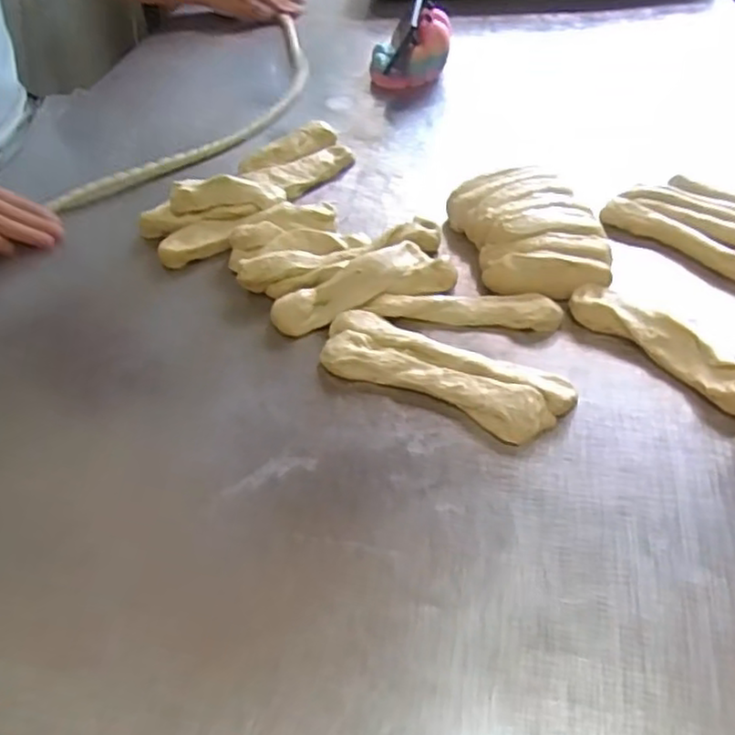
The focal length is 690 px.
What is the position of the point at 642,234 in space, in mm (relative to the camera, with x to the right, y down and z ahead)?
(265, -128, 663)

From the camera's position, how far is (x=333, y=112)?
88.5 cm

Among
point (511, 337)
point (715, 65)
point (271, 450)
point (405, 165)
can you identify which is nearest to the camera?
point (271, 450)

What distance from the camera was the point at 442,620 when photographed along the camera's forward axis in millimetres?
425

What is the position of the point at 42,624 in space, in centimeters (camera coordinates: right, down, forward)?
(-20.7, 16.3, 43.5)

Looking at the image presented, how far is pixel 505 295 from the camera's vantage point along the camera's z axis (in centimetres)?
61.1

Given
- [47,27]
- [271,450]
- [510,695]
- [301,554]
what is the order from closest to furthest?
[510,695], [301,554], [271,450], [47,27]

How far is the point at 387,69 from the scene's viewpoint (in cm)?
91.3

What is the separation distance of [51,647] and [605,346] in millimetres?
466

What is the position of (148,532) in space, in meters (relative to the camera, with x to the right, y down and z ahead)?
(-0.152, 0.114, 0.474)

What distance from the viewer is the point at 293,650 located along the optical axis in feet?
1.369

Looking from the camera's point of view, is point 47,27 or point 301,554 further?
point 47,27

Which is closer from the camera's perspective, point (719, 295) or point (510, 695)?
point (510, 695)

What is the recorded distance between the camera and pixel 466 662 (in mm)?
407

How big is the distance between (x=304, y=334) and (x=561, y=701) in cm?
34.5

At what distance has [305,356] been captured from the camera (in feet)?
1.911

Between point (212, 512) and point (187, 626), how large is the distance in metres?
0.080

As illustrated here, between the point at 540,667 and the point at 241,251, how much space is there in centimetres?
44.2

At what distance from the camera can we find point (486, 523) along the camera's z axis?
466mm

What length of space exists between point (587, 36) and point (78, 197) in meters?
0.780

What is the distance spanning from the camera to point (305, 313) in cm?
59.9

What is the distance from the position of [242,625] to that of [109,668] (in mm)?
82

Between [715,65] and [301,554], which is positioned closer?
[301,554]
